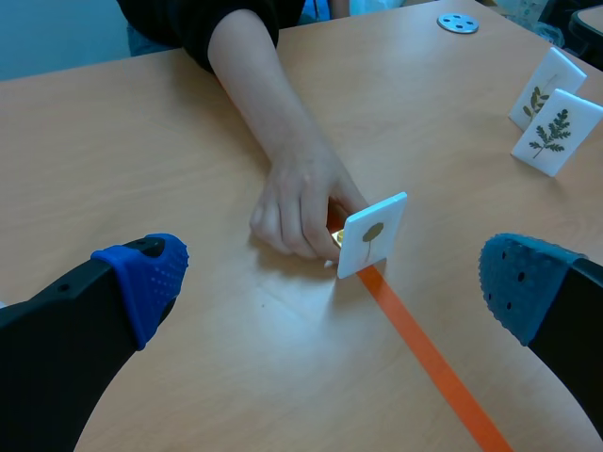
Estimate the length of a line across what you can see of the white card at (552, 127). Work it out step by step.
Actual span ≈ 5.4 cm
Endpoints: (537, 116), (577, 145)
Apparent span = √((577 − 537)² + (145 − 116)²) = 49 px
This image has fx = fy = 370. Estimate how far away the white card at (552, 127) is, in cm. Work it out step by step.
Depth = focal length × actual span ÷ apparent span = 370 × 5.4 ÷ 49 = 40.8 cm
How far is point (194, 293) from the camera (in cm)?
31.6
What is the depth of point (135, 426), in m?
0.26
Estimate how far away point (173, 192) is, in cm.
37.8
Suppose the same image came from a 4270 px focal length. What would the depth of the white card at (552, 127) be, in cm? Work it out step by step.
Depth = focal length × actual span ÷ apparent span = 4270 × 5.4 ÷ 49 = 470.6 cm
